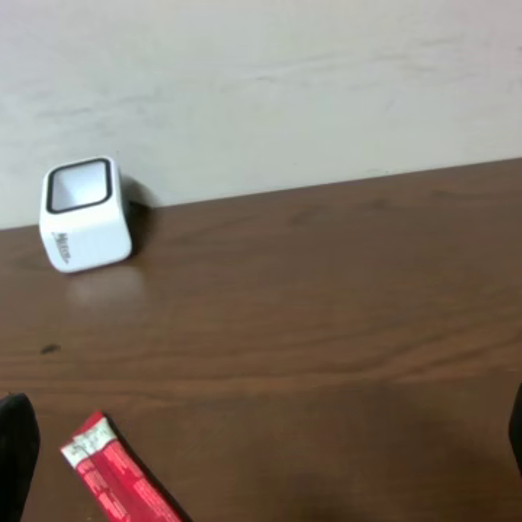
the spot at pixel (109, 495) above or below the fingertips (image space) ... below
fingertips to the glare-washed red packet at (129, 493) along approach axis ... 11 centimetres
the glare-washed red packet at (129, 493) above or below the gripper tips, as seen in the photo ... below
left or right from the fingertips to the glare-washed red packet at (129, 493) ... left
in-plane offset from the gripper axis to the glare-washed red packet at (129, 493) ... 8 centimetres left / 15 centimetres down
